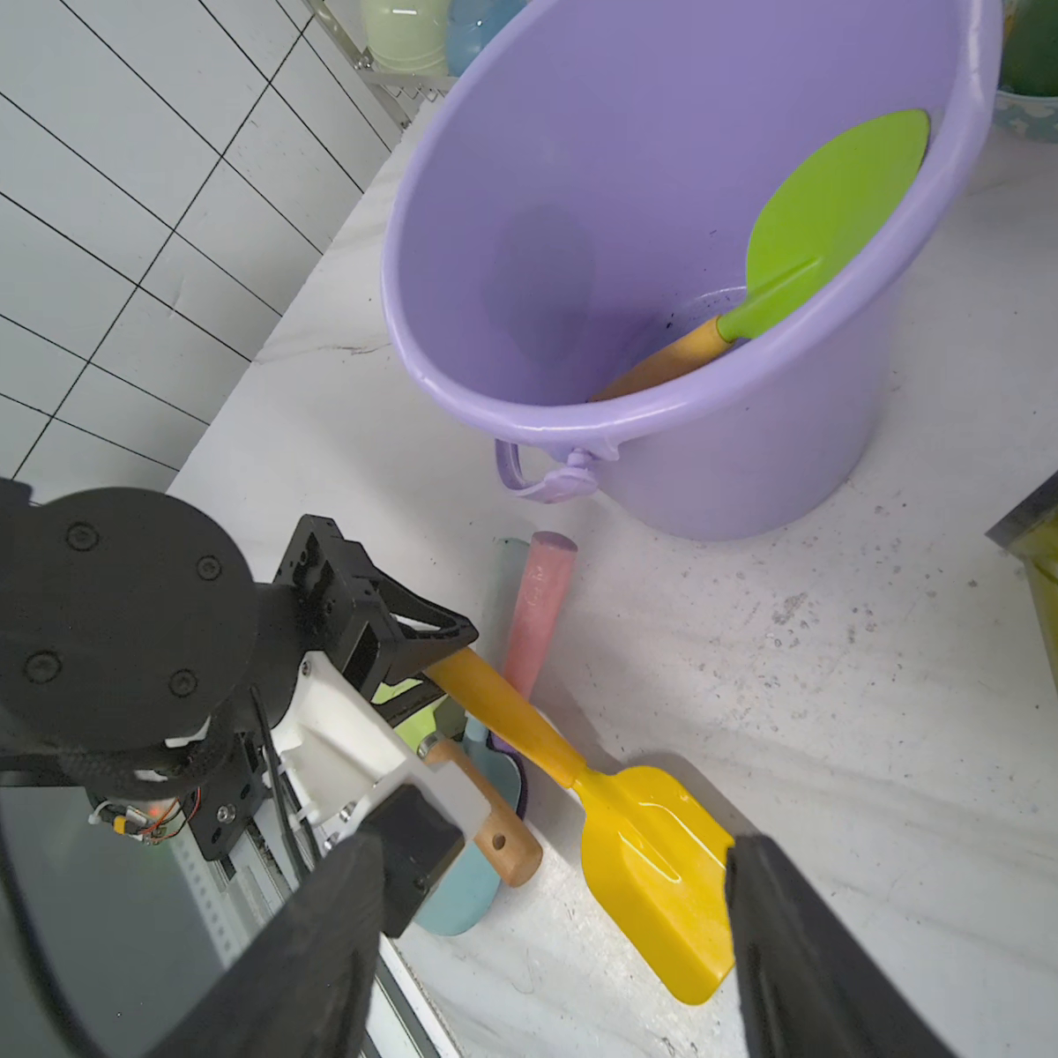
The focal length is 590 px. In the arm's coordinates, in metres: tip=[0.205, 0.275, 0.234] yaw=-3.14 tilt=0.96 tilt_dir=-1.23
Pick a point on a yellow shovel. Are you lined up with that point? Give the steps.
Yellow shovel: at (658, 843)
Going straight down, the gripper lands at: (760, 834)
Error right in the picture: about -0.043 m
Error up in the picture: about -0.004 m
Picture right, in the arm's axes = (cos(yaw), sin(yaw)) = (cos(-3.14), sin(-3.14)) = (-1.000, -0.002)
Picture up, in the arm's axes = (-sin(yaw), cos(yaw)) = (0.002, -1.000)
Move = error right * picture right + error up * picture up = -0.043 * (-1.000, -0.002) + (-0.004) * (0.002, -1.000) = (0.043, 0.004) m
Target = tip + move = (0.205, 0.275) + (0.043, 0.004) = (0.248, 0.279) m
Distance to move = sqrt(0.043^2 + 0.004^2) = 0.043 m
Lined up (within 0.02 m)? 0.043 >= 0.02, so no
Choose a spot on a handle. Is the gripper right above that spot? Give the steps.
Handle: at (510, 846)
Going straight down, the gripper lands at: (760, 834)
Error right in the picture: about -0.111 m
Error up in the picture: about -0.007 m
Picture right, in the arm's axes = (cos(yaw), sin(yaw)) = (cos(-3.14), sin(-3.14)) = (-1.000, -0.002)
Picture up, in the arm's axes = (-sin(yaw), cos(yaw)) = (0.002, -1.000)
Move = error right * picture right + error up * picture up = -0.111 * (-1.000, -0.002) + (-0.007) * (0.002, -1.000) = (0.111, 0.007) m
Target = tip + move = (0.205, 0.275) + (0.111, 0.007) = (0.316, 0.282) m
Distance to move = sqrt(0.111^2 + 0.007^2) = 0.111 m
Lined up (within 0.02 m)? 0.111 >= 0.02, so no
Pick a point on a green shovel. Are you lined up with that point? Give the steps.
Green shovel: at (834, 200)
Going straight down, the gripper lands at: (760, 834)
Error right in the picture: about 0.072 m
Error up in the picture: about 0.217 m
Picture right, in the arm's axes = (cos(yaw), sin(yaw)) = (cos(-3.14), sin(-3.14)) = (-1.000, -0.002)
Picture up, in the arm's axes = (-sin(yaw), cos(yaw)) = (0.002, -1.000)
Move = error right * picture right + error up * picture up = 0.072 * (-1.000, -0.002) + 0.217 * (0.002, -1.000) = (-0.072, -0.217) m
Target = tip + move = (0.205, 0.275) + (-0.072, -0.217) = (0.133, 0.058) m
Distance to move = sqrt((-0.072)^2 + (-0.217)^2) = 0.229 m
Lined up (within 0.02 m)? 0.229 >= 0.02, so no
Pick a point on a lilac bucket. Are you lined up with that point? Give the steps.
Lilac bucket: at (622, 130)
Going straight down, the gripper lands at: (760, 834)
Error right in the picture: about -0.009 m
Error up in the picture: about 0.289 m
Picture right, in the arm's axes = (cos(yaw), sin(yaw)) = (cos(-3.14), sin(-3.14)) = (-1.000, -0.002)
Picture up, in the arm's axes = (-sin(yaw), cos(yaw)) = (0.002, -1.000)
Move = error right * picture right + error up * picture up = -0.009 * (-1.000, -0.002) + 0.289 * (0.002, -1.000) = (0.010, -0.289) m
Target = tip + move = (0.205, 0.275) + (0.010, -0.289) = (0.215, -0.014) m
Distance to move = sqrt(0.010^2 + (-0.289)^2) = 0.289 m
Lined up (within 0.02 m)? 0.289 >= 0.02, so no
